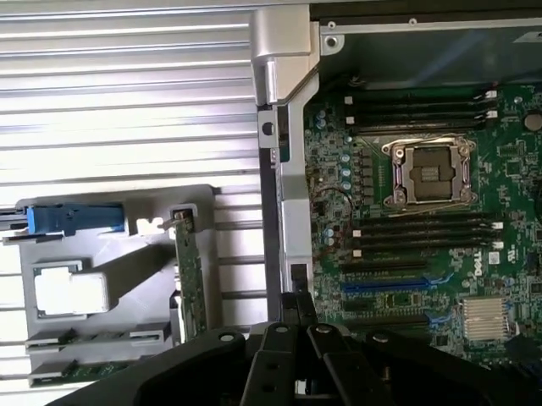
What's the additional depth of the point at (458, 222) compared with the point at (80, 218), in inches?
My estimate is 3.8 inches.

Find the depth of the point at (227, 319). In inches, please.
Approximately 14.7 inches.

Kindly provide the distance between the point at (356, 106) and the point at (217, 125). In inches, please.
About 6.0 inches, straight-line.

How far from the point at (227, 319) is the point at (362, 207), in inches?
The distance is about 7.6 inches.

What's the distance from my viewpoint to the point at (356, 106), in inches?
Approximately 13.7 inches.

